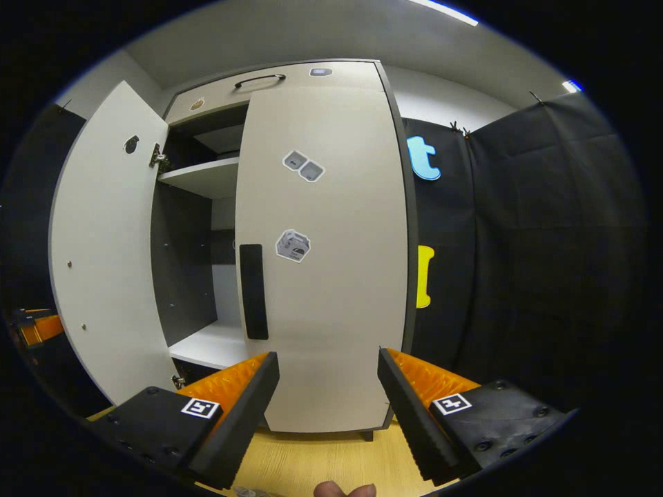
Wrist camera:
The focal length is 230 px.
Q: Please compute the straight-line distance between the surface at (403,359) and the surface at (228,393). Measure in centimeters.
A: 10.5
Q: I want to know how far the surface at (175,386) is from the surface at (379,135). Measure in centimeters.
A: 73.5
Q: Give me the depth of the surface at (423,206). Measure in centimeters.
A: 97.3
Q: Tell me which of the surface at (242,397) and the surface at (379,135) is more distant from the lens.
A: surface at (379,135)
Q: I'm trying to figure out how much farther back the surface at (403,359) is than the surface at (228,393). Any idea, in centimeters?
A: 3.9
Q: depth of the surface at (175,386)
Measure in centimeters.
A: 32.6
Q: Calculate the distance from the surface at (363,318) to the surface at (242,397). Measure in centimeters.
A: 23.9
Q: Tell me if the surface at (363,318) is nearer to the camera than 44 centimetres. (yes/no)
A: yes
